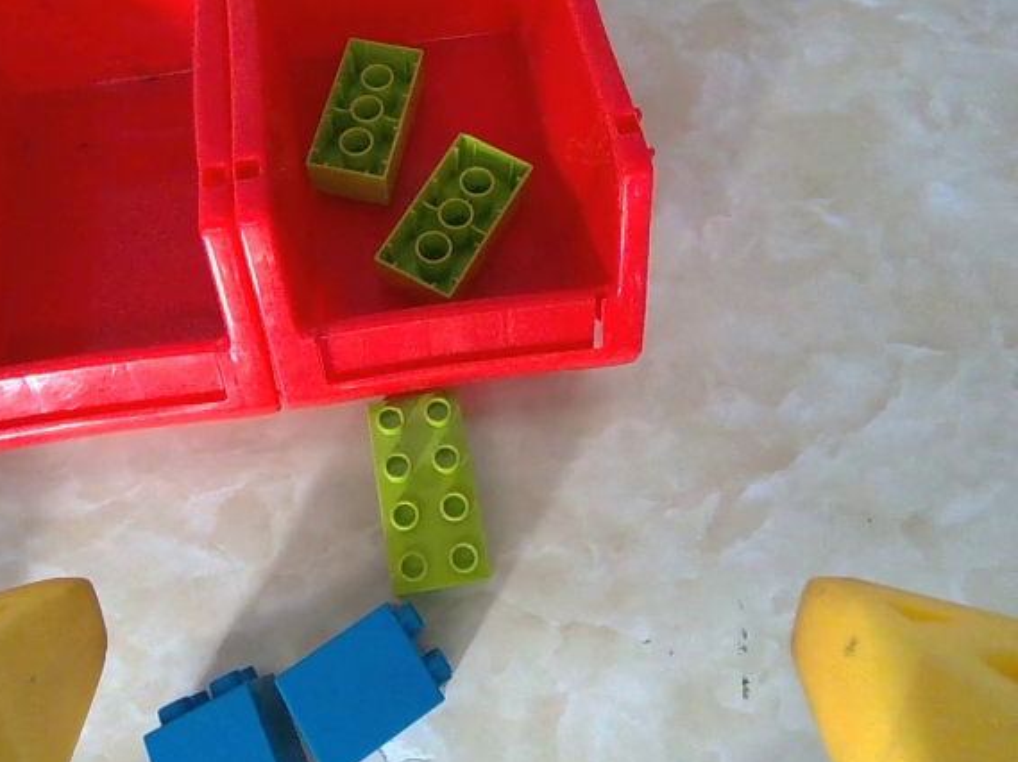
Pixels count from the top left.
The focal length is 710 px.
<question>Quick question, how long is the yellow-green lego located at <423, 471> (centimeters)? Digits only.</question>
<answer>6.2</answer>
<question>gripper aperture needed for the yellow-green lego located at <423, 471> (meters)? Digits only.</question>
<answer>0.031</answer>
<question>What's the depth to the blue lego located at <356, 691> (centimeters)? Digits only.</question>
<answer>19.9</answer>
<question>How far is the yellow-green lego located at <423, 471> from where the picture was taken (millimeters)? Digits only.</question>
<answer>233</answer>
